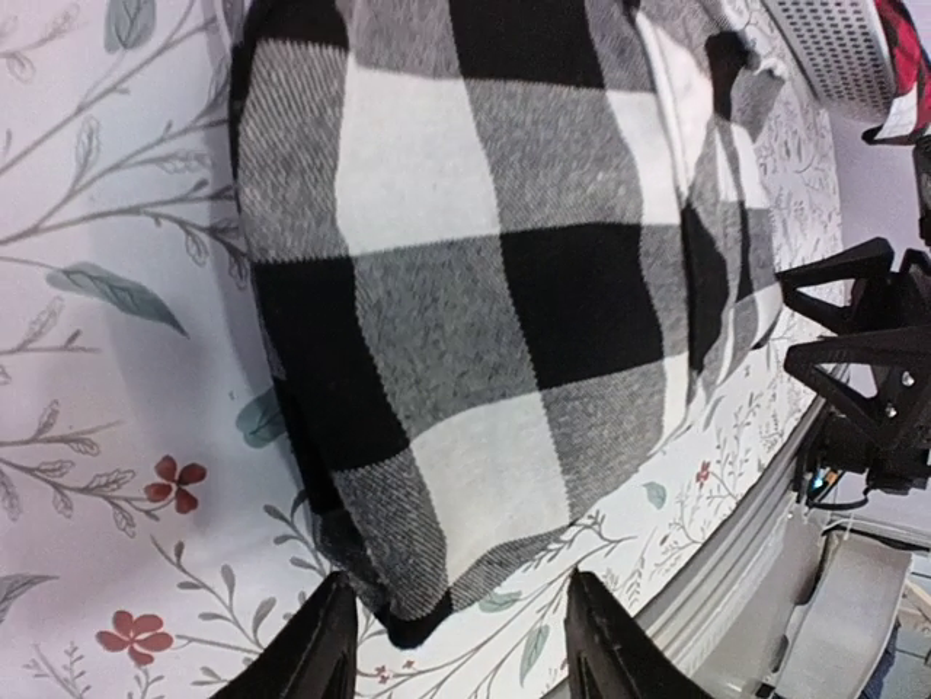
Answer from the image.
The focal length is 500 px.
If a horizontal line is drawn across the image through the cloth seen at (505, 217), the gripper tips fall below it.
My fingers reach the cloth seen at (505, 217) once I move 1 cm to the right, 6 cm up and 5 cm forward.
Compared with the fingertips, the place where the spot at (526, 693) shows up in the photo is lower.
